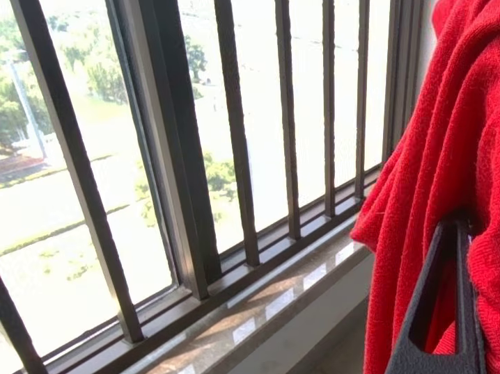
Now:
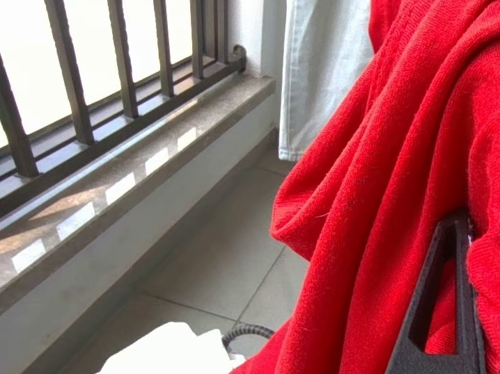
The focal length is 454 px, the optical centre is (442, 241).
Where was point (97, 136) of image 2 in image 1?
[303, 233]
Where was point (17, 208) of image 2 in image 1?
[241, 291]
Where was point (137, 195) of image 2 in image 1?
[325, 284]
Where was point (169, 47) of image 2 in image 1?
[364, 157]
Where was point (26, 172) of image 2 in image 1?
[251, 262]
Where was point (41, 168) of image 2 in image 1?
[262, 259]
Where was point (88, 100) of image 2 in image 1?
[301, 203]
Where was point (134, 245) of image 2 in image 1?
[319, 327]
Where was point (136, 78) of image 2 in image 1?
[337, 183]
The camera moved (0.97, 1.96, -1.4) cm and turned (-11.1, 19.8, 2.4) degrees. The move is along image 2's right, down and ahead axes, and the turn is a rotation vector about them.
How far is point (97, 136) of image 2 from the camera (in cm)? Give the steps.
Match in image 1: (303, 233)
Lens distortion: small
With the camera's turn undone = (303, 233) rotated by (11.1, -19.8, -2.4) degrees = (93, 143)
Disparity in y = 143 - 136 = 7 px, too small to triangulate
Estimated depth ≈ 90.8 cm
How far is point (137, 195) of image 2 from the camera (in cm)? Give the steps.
Match in image 1: (325, 284)
Lens distortion: small
With the camera's turn undone = (325, 284) rotated by (11.1, -19.8, -2.4) degrees = (133, 204)
Disparity in y = 204 - 195 = 9 px, too small to triangulate
Estimated depth ≈ 92.9 cm
